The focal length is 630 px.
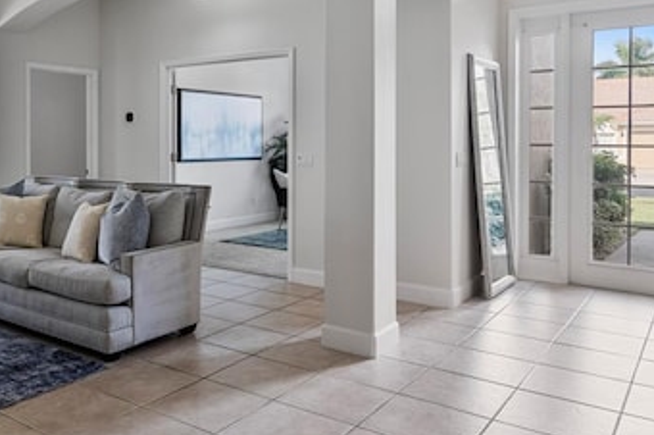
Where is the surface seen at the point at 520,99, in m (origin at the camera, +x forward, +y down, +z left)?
(5.81, -1.07, -1.67)

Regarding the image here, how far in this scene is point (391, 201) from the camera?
3922mm

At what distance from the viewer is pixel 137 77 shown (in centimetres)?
676

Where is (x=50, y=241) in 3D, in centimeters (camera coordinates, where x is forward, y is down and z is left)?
(435, 18, 202)

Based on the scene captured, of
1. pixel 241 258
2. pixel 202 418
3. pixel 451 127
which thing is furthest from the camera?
pixel 241 258

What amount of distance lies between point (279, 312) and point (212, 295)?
0.75m

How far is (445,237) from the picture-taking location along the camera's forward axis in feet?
16.0

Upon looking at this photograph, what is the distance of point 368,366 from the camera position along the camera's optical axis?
3.63 m

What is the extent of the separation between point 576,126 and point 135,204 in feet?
12.6

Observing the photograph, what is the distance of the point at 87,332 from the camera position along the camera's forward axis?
3.50 m

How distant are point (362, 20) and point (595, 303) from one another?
3.00 meters

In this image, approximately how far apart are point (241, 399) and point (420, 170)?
247cm

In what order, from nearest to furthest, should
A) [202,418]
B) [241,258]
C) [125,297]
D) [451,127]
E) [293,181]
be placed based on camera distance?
[202,418] < [125,297] < [451,127] < [293,181] < [241,258]

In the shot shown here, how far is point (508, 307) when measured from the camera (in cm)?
502

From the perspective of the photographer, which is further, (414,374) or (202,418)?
(414,374)

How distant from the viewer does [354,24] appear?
11.9 ft

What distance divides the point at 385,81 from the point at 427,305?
1.93 m

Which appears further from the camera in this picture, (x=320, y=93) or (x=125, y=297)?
(x=320, y=93)

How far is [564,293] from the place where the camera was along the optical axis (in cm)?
550

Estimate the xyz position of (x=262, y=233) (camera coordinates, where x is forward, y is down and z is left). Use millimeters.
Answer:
(8582, 215, 910)

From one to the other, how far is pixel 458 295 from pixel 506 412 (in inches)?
74.0

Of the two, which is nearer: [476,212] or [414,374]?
[414,374]

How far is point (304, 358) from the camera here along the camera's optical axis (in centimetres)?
371
